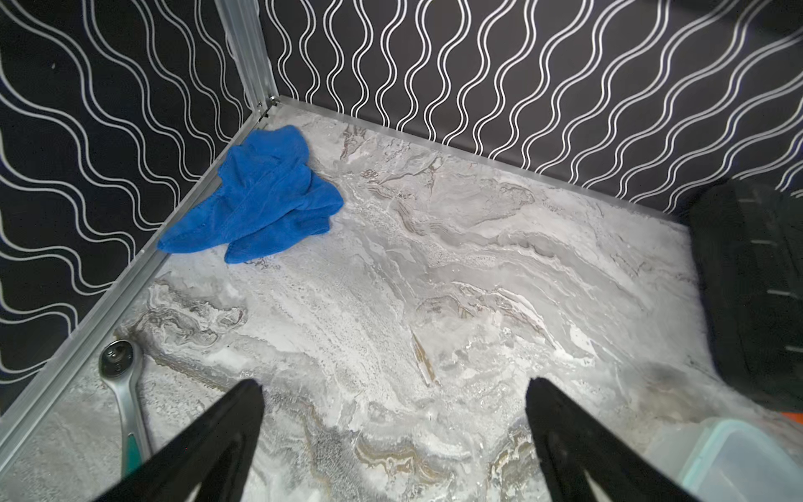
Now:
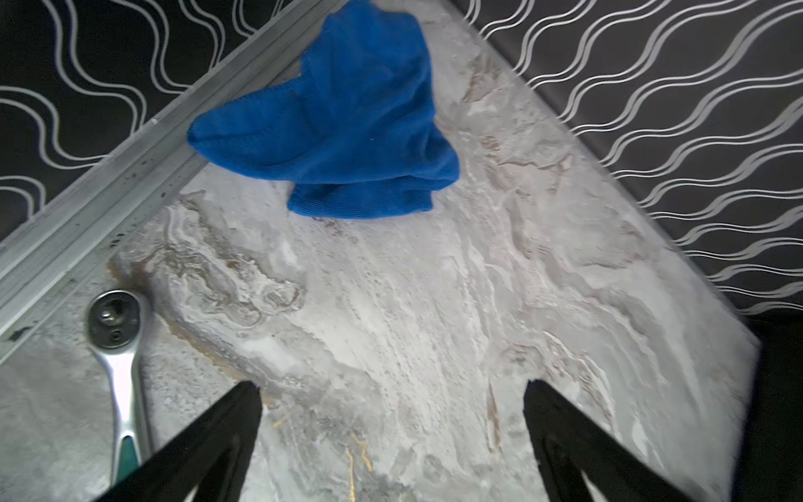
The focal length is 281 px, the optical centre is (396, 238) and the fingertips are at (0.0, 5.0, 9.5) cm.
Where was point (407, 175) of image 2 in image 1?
[293, 210]
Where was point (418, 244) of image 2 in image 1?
[327, 254]
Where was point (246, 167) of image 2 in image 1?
[193, 246]
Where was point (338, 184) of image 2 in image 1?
[251, 233]
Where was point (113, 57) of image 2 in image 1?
[109, 218]
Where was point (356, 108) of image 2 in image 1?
[252, 186]
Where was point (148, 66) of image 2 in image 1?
[131, 218]
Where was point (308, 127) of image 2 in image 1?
[227, 209]
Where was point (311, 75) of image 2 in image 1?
[225, 181]
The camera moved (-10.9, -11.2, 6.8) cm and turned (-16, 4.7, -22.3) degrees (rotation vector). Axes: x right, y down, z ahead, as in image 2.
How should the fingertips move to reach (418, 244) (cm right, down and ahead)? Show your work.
Match in image 1: (327, 254)
Lens distortion: small
With the camera's turn undone = (327, 254) rotated by (16, -4.7, 22.3) degrees = (314, 142)
Disparity in x = 314 − 418 = -104 px
Pixels from centre = 314 − 396 = -82 px
Depth = (focal length × move right − pixels from centre × move ahead) / disparity = (281 × (-10.9) − (-82) × 6.8) / (-104) = (-3062.9 − (-557.6)) / (-104) = -2505.3 / (-104) = 24.1 cm
Right of the camera = (x − centre x) × depth / focal length = (418 − 396) × 24.1 / 281 = 1.9 cm
Down from the camera = (y − centre y) × depth / focal length = (244 − 238) × 24.1 / 281 = 0.5 cm
Offset = (right, down, depth) − fingertips = (1.9, 0.5, 24.1) − (0.0, 5.0, 9.5) = (1.9, -4.5, 14.6) cm
If I closed now, would that point be between the fingertips? no
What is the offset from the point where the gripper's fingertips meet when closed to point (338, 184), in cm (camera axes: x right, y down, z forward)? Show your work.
Match in image 1: (251, 233)
Lens distortion: small
With the camera's turn undone = (251, 233) rotated by (16, -4.7, 22.3) degrees = (239, 83)
Disparity in y = 83 − 184 = -101 px
Pixels from centre = 83 − 238 = -155 px
Depth = (focal length × move down − pixels from centre × move ahead) / disparity = (281 × (-11.2) − (-155) × 6.8) / (-101) = (-3147.2 − (-1054)) / (-101) = -2093.2 / (-101) = 20.7 cm
Right of the camera ≈ -4.3 cm
Down from the camera ≈ -3.7 cm
Offset = (right, down, depth) − fingertips = (-4.3, -3.7, 20.7) − (0.0, 5.0, 9.5) = (-4.3, -8.7, 11.2) cm
If I closed now, would that point be between the fingertips? no
